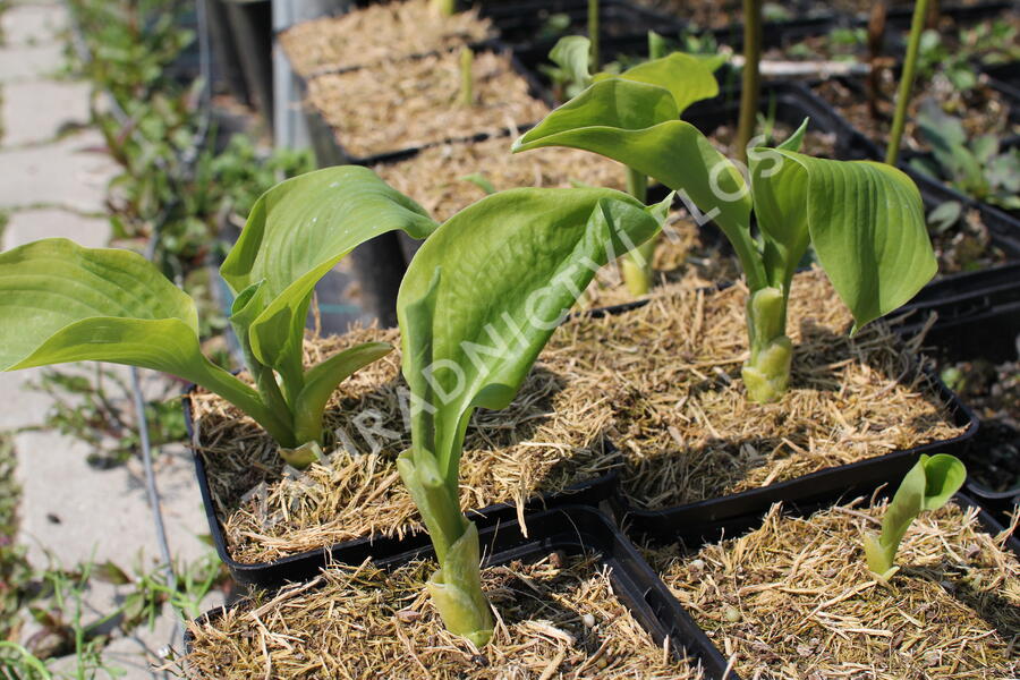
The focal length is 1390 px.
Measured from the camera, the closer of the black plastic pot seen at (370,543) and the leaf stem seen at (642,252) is the black plastic pot.
